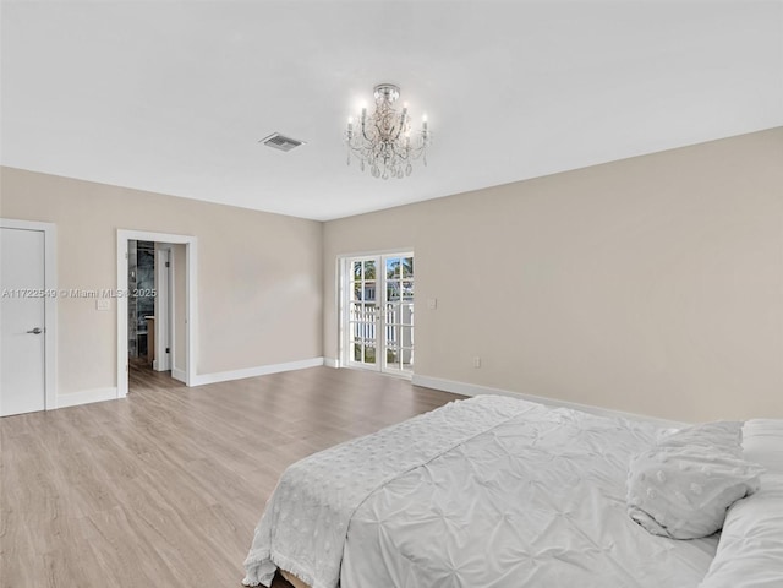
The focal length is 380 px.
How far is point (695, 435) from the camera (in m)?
1.53
